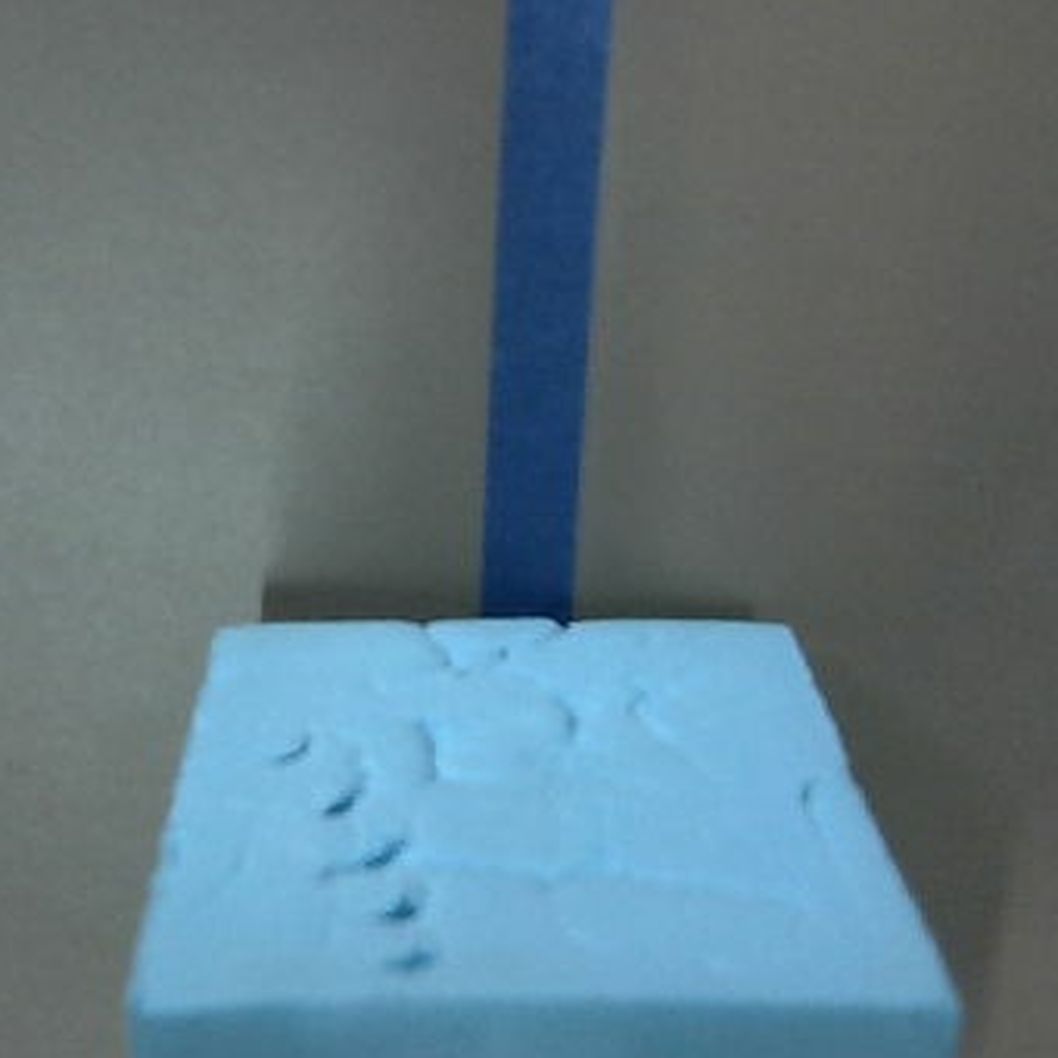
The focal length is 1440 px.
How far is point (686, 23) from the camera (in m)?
0.135
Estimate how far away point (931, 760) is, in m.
0.157
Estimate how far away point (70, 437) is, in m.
0.154
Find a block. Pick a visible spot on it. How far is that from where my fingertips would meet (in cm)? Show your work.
Where the fingertips would meet: pixel (502, 1022), depth ≈ 16.0 cm
Block: pixel (533, 941), depth ≈ 10.1 cm
Forward = object depth − fingertip depth = 10.1 − 16.0 = -5.9 cm
Right of the fingertips ≈ -0.2 cm
Down from the fingertips ≈ -2.8 cm
Straight-line distance = √(forward² + right² + down²) = √((-5.9)² + (-0.2)² + (-2.8)²) = 6.5 cm
